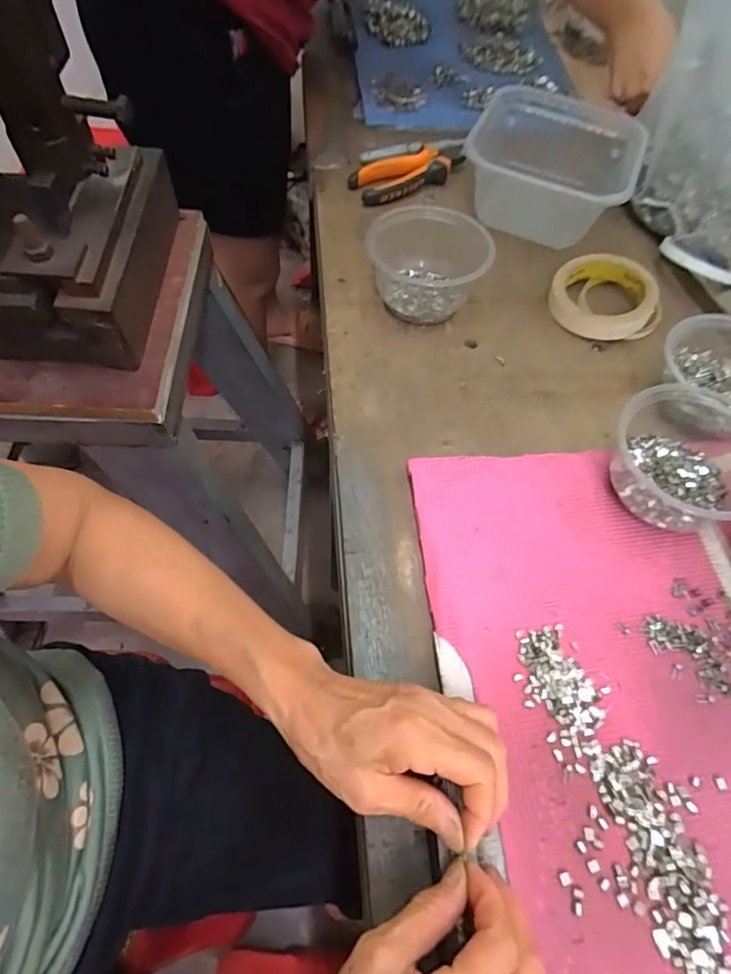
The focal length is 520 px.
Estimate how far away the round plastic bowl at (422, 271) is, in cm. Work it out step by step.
Opposite edges: (366, 248), (495, 248)
True size ~ 12.6 cm
Apparent size = 495 - 366 = 129 px
Distance from the camera = focal length * true size / apparent size = 520 * 12.6 / 129 = 50.8 cm
